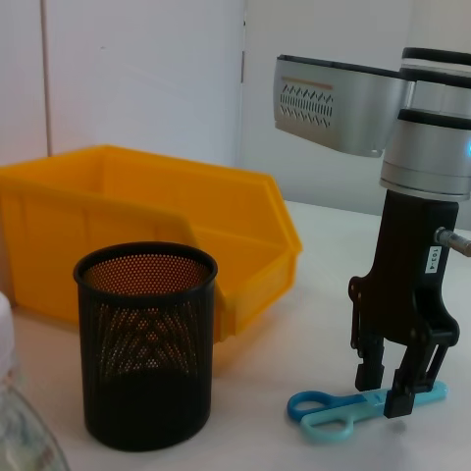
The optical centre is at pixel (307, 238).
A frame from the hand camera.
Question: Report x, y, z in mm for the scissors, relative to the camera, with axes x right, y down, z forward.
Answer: (27, 114, 399)

